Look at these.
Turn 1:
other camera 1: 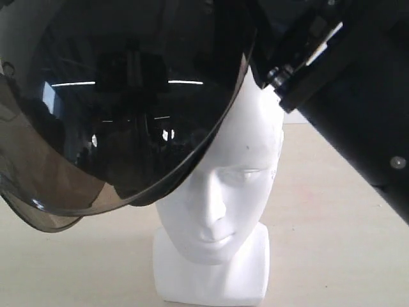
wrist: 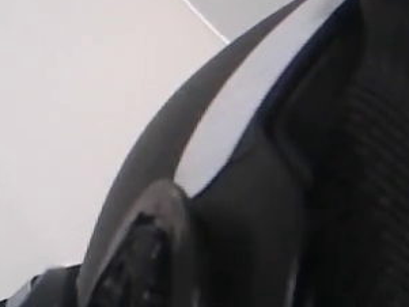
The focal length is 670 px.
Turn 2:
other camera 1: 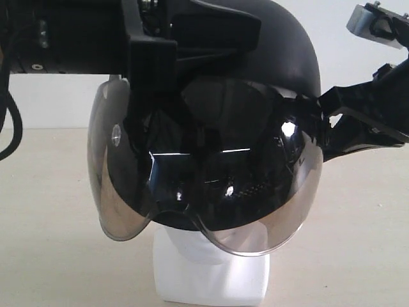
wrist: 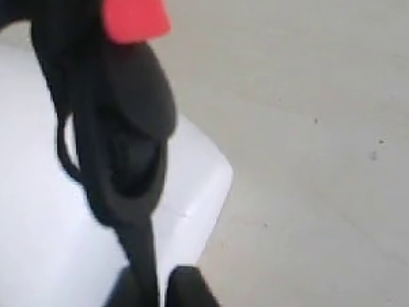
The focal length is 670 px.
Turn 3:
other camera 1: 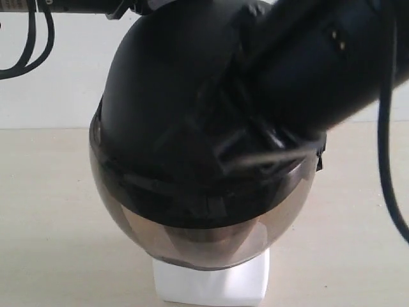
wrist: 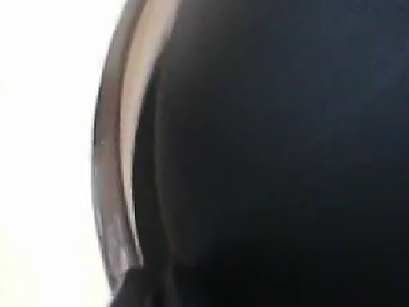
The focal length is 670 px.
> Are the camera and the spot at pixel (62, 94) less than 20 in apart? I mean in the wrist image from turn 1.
No
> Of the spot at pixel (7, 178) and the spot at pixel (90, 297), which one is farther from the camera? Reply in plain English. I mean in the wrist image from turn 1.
The spot at pixel (7, 178) is more distant.
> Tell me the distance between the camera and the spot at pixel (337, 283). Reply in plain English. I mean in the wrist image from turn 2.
13.2 in.
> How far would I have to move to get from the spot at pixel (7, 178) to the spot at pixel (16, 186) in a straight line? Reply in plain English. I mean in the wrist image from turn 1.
Around 0.6 in.
